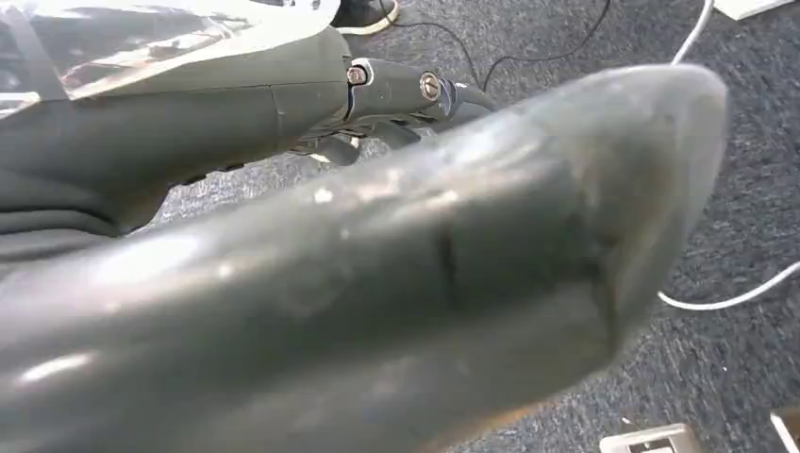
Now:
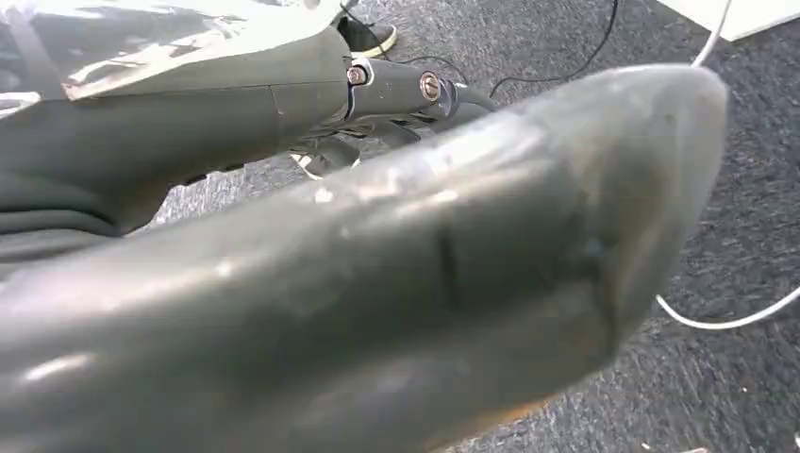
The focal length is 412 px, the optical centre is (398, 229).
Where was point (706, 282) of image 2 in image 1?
[694, 264]
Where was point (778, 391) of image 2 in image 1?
[758, 370]
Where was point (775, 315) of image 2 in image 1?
[761, 297]
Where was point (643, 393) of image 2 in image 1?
[627, 370]
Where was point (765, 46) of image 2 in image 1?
[771, 26]
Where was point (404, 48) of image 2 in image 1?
[405, 23]
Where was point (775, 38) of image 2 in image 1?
[782, 17]
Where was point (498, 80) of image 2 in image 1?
[498, 58]
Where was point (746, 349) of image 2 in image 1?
[729, 330]
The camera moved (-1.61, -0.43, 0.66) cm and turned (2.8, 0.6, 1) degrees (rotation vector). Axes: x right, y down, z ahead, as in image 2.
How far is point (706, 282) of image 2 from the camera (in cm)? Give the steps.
Same point in image 1: (694, 264)
Lens distortion: small
Corrected for the turn = (694, 264) rotated by (-2.8, -0.6, -1) degrees = (690, 279)
Parallax in x = 690 - 706 = -16 px
Pixels from centre = 690 - 398 = 292 px
Depth = (focal length · move right - pixels from centre · move ahead) / parallax = (412 · (-1.61) - 292 · 0.66) / (-16) = (-663.32 - 192.72) / (-16) = -856.04 / (-16) = 53.5 cm
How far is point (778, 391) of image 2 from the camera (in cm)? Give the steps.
Same point in image 1: (758, 370)
Lens distortion: small
Corrected for the turn = (758, 370) rotated by (-2.8, -0.6, -1) degrees = (759, 385)
Parallax in x = 759 - 778 = -19 px
Pixels from centre = 759 - 398 = 361 px
Depth = (focal length · move right - pixels from centre · move ahead) / parallax = (412 · (-1.61) - 361 · 0.66) / (-19) = (-663.32 - 238.26) / (-19) = -901.58 / (-19) = 47.5 cm
